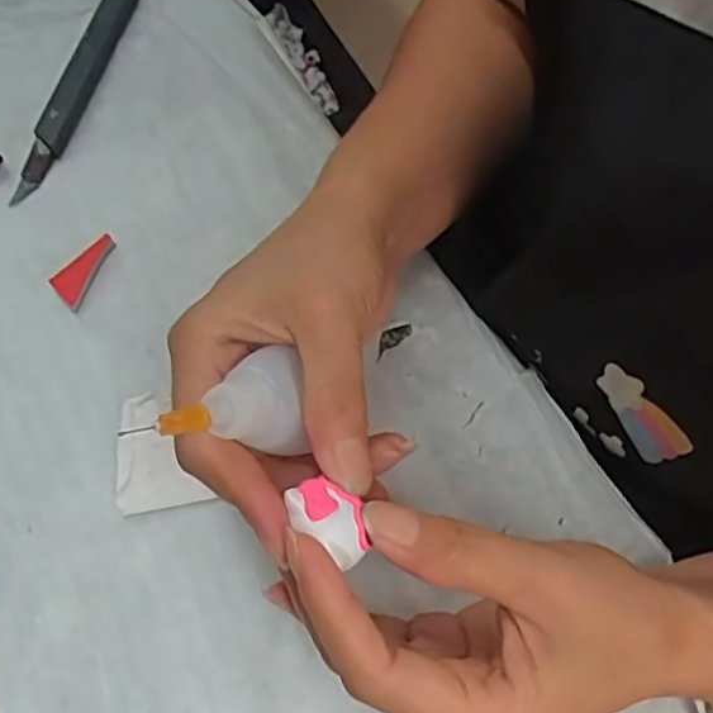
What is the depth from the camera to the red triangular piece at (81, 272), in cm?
31.5
